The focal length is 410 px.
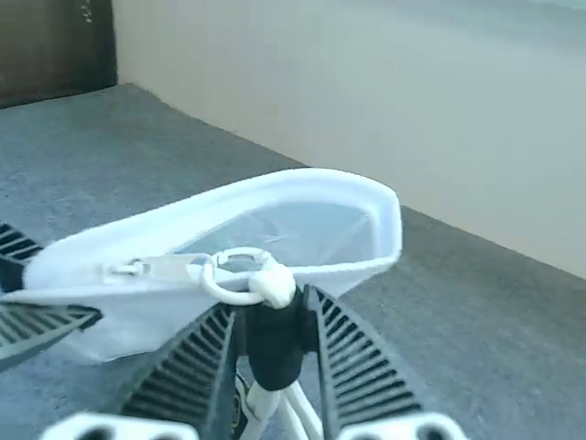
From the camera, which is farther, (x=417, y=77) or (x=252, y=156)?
(x=252, y=156)

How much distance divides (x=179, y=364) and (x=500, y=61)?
16.14 inches

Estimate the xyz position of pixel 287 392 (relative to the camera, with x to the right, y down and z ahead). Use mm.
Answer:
(-5, 57, 137)

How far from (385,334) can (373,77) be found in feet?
0.93

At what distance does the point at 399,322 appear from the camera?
1.111ft

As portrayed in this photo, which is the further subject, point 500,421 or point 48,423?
point 500,421

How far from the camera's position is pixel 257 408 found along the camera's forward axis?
14.0 cm

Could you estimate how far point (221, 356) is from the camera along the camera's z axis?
97 mm

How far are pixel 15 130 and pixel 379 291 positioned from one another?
19.49 inches

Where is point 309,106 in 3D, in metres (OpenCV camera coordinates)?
(0.007, -0.142, 0.515)

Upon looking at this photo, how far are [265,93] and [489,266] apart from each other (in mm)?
341

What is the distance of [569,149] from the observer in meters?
0.40

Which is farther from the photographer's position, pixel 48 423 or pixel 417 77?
pixel 417 77

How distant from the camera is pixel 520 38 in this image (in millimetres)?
376

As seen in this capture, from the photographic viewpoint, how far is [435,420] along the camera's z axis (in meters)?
0.07

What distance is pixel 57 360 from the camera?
10.71 inches

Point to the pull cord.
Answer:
[273,286]

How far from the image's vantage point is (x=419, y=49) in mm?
423
